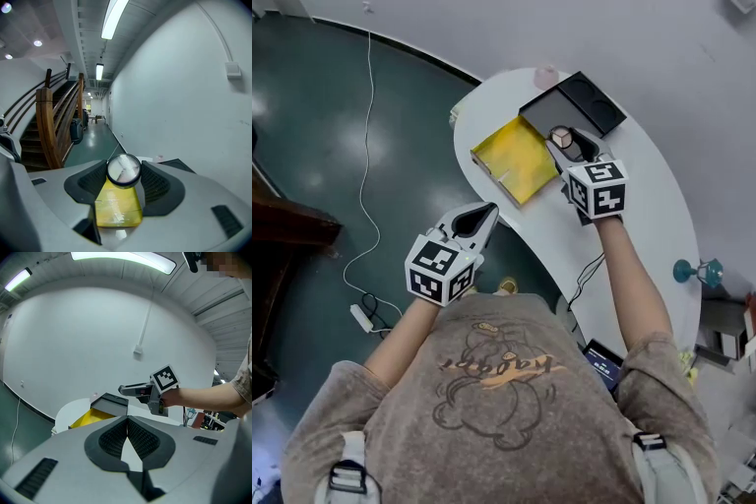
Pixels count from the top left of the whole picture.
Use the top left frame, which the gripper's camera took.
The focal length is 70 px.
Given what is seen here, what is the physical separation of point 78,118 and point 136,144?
2008 mm

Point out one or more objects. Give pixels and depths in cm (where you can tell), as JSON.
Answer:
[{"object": "yellow box", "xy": [116, 207]}, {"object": "round compact", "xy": [123, 171], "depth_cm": 8.5}]

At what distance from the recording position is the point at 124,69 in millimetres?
1641

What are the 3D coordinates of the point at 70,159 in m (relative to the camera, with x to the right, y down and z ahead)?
(-1.175, 0.732, 1.303)

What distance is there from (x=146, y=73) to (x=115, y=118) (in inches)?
73.25

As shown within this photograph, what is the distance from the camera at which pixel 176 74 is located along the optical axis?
1.610 ft

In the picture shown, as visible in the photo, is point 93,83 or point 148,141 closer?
point 148,141

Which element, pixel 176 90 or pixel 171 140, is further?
pixel 171 140

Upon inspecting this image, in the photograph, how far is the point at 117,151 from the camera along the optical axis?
184.0 centimetres

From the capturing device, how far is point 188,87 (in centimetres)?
41.5

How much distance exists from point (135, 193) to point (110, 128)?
336.4 cm

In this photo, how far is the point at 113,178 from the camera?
8.0cm

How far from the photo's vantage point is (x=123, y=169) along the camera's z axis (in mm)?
86

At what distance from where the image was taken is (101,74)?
7.539 feet

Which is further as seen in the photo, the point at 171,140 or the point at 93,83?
the point at 93,83

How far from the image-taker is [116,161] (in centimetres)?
9.4

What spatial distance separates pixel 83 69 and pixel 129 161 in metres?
3.119

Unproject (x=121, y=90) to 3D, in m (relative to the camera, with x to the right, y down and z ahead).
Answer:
(-0.112, -0.949, 1.878)
